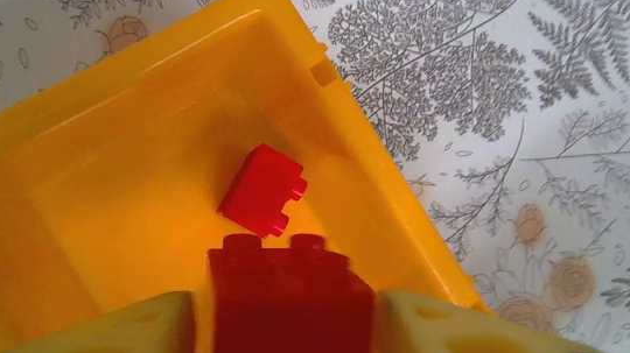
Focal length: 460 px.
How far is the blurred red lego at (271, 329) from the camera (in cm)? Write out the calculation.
Real size: about 2.9 cm
Opposite edges: (214, 329), (372, 329)
Size in pixels = 372 - 214 = 158 px
Distance = focal length * real size / size in pixels = 460 * 2.9 / 158 = 8.4 cm
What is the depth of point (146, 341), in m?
0.07
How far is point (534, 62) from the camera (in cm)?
24.9
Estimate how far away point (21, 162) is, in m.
0.13
